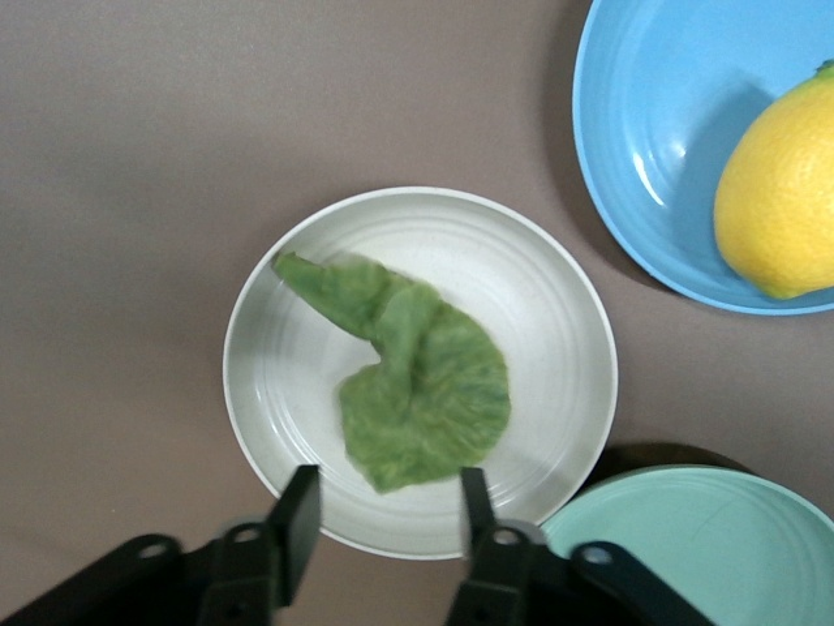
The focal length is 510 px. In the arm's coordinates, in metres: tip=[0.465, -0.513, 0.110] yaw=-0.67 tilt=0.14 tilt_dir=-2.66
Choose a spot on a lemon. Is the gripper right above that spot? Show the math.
Lemon: pixel (774, 198)
Going straight down, the gripper lands at: (411, 401)
Offset right in the image ≈ 0.147 m
Offset up in the image ≈ 0.098 m
Image right, in the arm's axes = (cos(yaw), sin(yaw)) = (cos(-0.67), sin(-0.67)) = (0.784, -0.621)
Image up, in the arm's axes = (-sin(yaw), cos(yaw)) = (0.621, 0.784)
Move = offset right · image right + offset up · image up = 0.147 · (0.784, -0.621) + 0.098 · (0.621, 0.784) = (0.176, -0.014) m
New position = tip + move = (0.465, -0.513) + (0.176, -0.014) = (0.641, -0.527) m
Length of the move = √(0.176² + (-0.014)²) = 0.177 m
Lined up (within 0.02 m)? 0.177 ≥ 0.02, so no
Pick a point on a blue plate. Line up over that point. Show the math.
Blue plate: pixel (675, 74)
Going straight down, the gripper lands at: (411, 401)
Offset right in the image ≈ 0.122 m
Offset up in the image ≈ 0.153 m
Image right, in the arm's axes = (cos(yaw), sin(yaw)) = (cos(-0.67), sin(-0.67)) = (0.784, -0.621)
Image up, in the arm's axes = (-sin(yaw), cos(yaw)) = (0.621, 0.784)
Move = offset right · image right + offset up · image up = 0.122 · (0.784, -0.621) + 0.153 · (0.621, 0.784) = (0.191, 0.044) m
New position = tip + move = (0.465, -0.513) + (0.191, 0.044) = (0.656, -0.469) m
Length of the move = √(0.191² + 0.044²) = 0.196 m
Lined up to begin with (within 0.02 m)? 0.196 ≥ 0.02, so no
